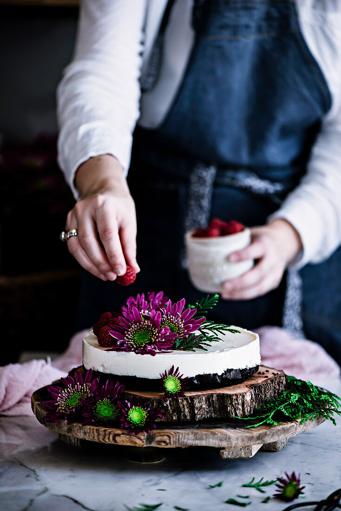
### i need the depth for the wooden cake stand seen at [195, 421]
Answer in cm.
93.6

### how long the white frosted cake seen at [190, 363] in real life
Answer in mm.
205

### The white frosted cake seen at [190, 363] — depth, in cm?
96.1

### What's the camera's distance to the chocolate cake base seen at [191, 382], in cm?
96.5

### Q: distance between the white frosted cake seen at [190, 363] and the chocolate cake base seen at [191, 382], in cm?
2.3

